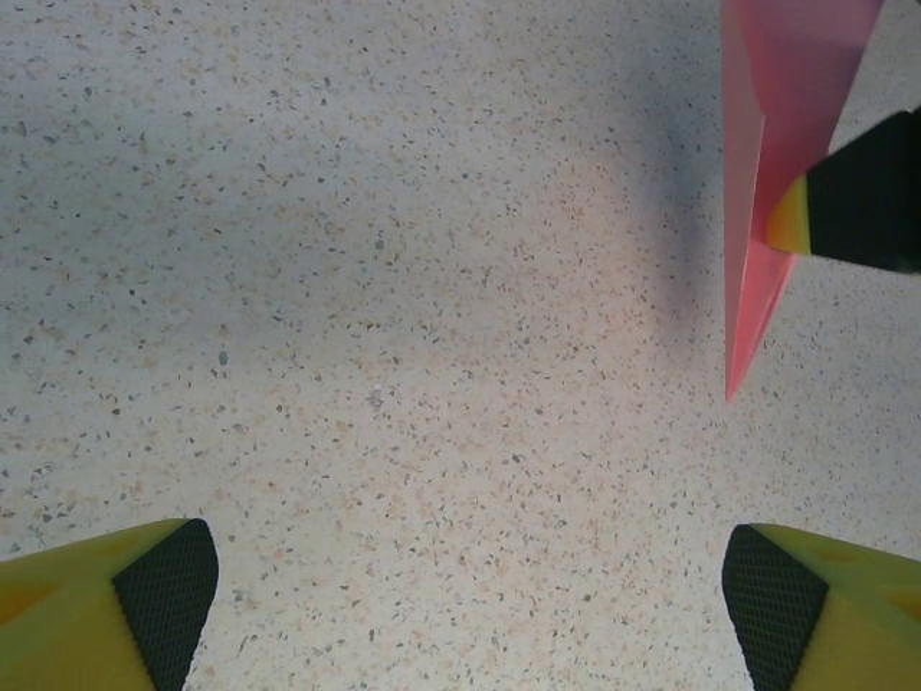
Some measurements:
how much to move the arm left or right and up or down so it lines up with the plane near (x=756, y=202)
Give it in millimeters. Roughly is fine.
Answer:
Move 135 mm right and 13 mm up to align with the plane near (x=756, y=202).
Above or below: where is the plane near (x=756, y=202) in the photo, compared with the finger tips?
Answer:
In the photo, the plane near (x=756, y=202) is above the finger tips.
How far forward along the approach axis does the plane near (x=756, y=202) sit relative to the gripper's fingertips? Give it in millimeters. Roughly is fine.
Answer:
About 200 mm.
